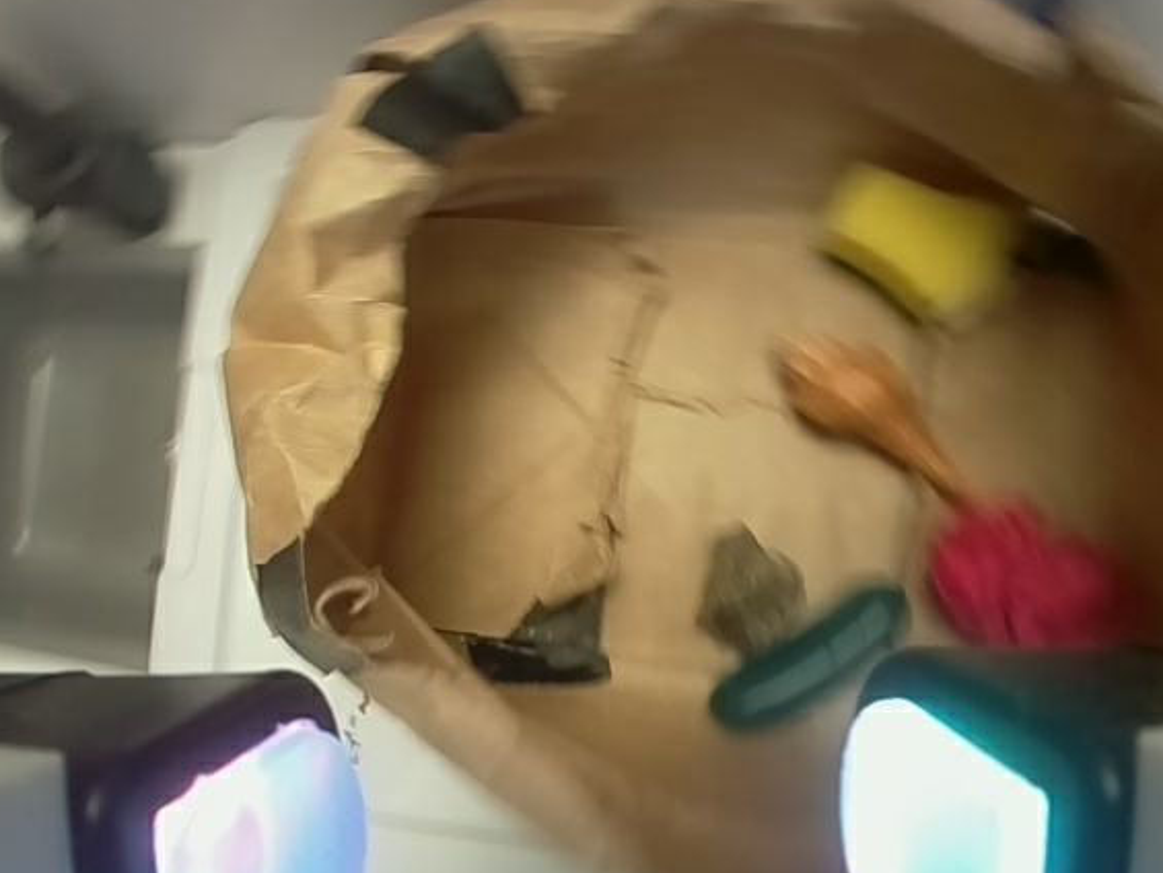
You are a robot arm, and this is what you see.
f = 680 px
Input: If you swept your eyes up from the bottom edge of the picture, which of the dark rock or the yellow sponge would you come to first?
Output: The dark rock.
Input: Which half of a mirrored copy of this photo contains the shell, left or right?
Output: Left.
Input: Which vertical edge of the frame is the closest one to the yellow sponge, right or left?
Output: Right.
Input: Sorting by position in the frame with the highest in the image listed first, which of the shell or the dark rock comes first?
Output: The shell.
